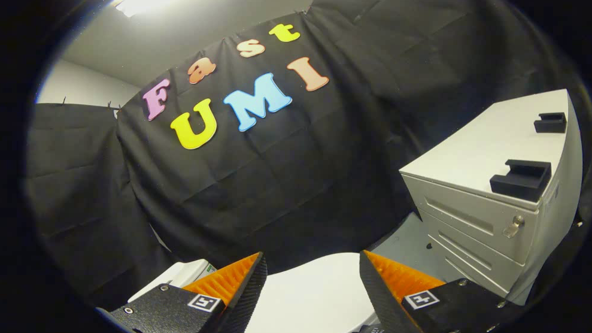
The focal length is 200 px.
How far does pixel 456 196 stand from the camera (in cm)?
27.0

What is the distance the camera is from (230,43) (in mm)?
1113

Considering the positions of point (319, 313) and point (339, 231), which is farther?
point (339, 231)

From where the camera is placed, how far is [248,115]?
1097 millimetres

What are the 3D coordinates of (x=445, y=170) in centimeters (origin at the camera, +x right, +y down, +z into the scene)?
(31.2, 0.7, 32.6)

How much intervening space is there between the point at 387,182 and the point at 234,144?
1.00 metres

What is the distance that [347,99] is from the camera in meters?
1.14

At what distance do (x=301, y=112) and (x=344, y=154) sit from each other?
0.39 metres

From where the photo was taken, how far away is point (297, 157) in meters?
1.12

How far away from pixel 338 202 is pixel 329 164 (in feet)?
0.88

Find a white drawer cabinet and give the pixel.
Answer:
[489,188]

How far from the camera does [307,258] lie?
3.675 feet

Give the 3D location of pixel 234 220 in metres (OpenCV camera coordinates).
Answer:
(-0.364, 0.361, 1.077)

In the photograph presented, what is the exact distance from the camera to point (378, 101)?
104.6 cm

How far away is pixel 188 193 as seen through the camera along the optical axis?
1.05 meters

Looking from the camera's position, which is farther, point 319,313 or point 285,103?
point 285,103

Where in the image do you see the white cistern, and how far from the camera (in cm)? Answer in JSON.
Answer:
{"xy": [181, 275], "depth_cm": 45.3}

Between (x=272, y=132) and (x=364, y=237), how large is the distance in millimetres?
966
